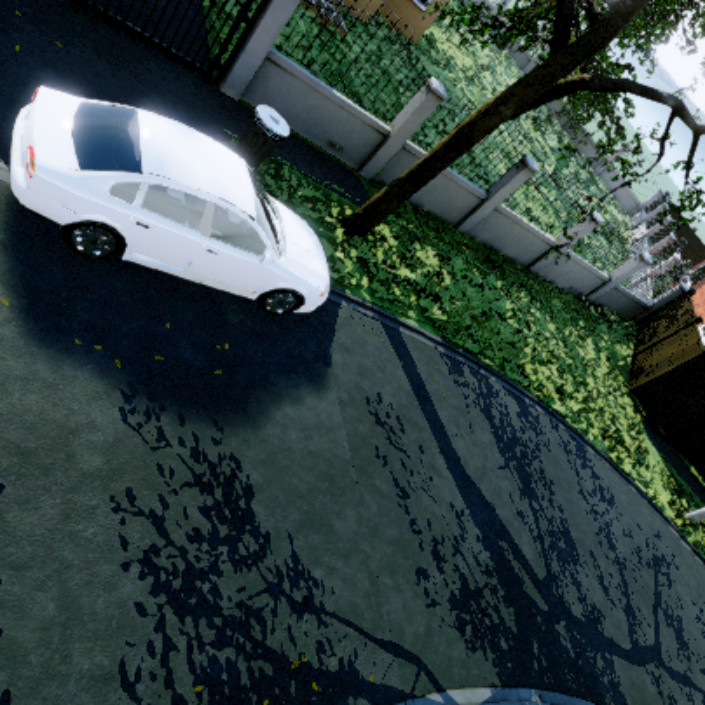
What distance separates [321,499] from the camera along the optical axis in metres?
7.51

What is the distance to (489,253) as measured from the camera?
1688 cm

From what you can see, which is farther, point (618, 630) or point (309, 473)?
point (618, 630)

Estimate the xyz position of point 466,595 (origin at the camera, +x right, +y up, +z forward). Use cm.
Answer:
(179, -381, 831)

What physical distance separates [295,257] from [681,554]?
533 inches

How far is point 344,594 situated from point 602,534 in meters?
8.02

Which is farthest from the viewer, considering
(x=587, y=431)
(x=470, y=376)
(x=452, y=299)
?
(x=587, y=431)

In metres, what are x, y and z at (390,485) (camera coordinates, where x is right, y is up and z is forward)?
(0.59, -2.12, 8.55)

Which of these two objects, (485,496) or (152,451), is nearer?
(152,451)

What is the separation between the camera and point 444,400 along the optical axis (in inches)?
431

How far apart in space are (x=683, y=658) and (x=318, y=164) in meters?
13.5

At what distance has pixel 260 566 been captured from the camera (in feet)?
20.8

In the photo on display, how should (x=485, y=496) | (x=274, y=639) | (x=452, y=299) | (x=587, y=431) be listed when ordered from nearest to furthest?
(x=274, y=639) → (x=485, y=496) → (x=452, y=299) → (x=587, y=431)

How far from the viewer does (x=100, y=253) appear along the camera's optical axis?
7233 mm

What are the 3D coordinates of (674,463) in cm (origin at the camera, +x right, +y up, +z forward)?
(1065, -372, 1800)

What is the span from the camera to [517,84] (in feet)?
32.4

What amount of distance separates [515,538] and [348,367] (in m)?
4.46

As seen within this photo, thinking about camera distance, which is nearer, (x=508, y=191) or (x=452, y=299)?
(x=452, y=299)

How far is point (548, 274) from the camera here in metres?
19.1

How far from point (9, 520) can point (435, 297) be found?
9.99m

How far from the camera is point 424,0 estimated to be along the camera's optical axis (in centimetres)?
2144

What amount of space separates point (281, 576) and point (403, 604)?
2010 millimetres

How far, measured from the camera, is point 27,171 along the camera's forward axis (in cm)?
640
